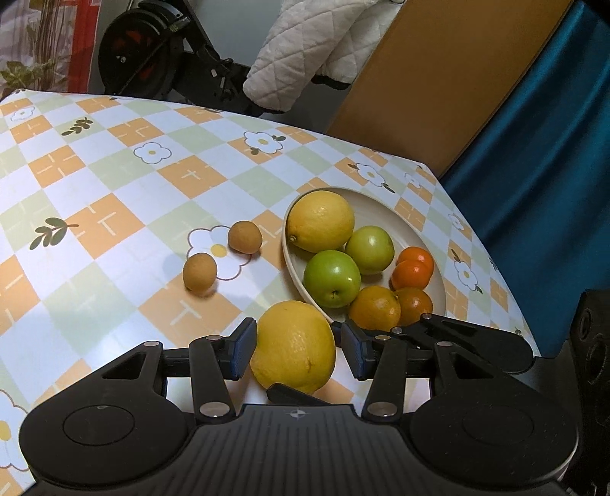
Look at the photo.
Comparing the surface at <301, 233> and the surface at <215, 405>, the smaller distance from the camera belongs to the surface at <215, 405>.
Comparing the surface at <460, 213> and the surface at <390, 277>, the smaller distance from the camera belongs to the surface at <390, 277>.
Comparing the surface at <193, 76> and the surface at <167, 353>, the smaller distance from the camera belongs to the surface at <167, 353>.
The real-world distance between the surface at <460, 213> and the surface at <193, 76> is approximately 1022 mm.
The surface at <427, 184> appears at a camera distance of 536 mm.
